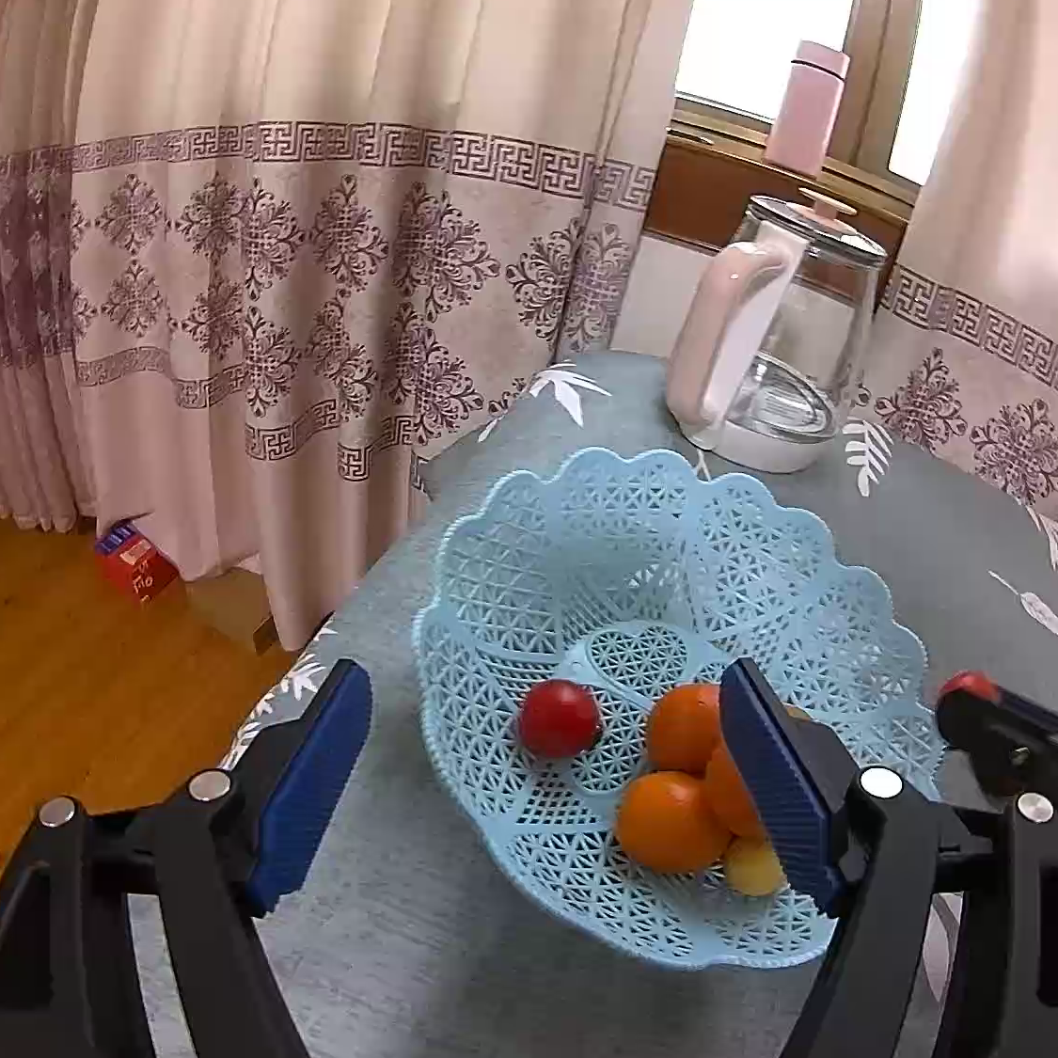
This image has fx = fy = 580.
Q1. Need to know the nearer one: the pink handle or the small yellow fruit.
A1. The small yellow fruit

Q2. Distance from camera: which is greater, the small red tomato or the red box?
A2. The red box

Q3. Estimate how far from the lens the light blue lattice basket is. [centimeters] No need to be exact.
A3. 27cm

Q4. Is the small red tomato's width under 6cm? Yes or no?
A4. Yes

